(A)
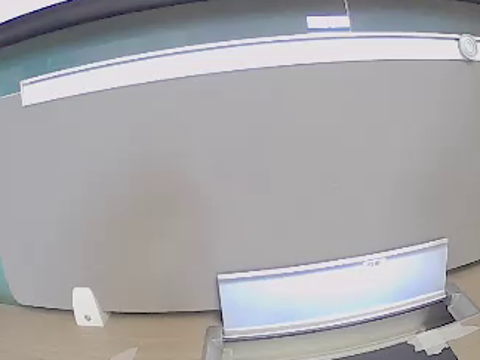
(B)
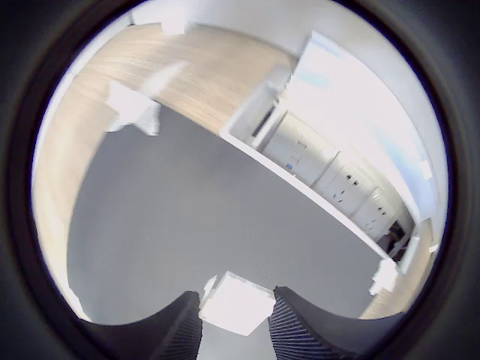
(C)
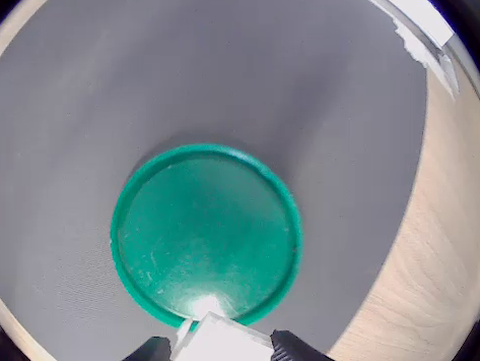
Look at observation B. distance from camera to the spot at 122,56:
18.8 cm
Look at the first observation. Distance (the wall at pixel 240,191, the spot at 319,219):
10.1 cm
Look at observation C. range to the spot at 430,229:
14.5 cm
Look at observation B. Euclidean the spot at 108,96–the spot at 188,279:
23.2 cm
